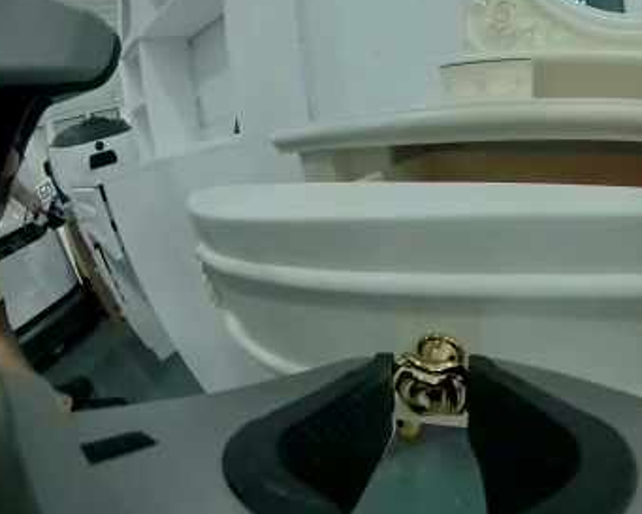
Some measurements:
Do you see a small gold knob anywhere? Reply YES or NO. YES.
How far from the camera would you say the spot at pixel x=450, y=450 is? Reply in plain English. Somewhere near 59.8 cm.
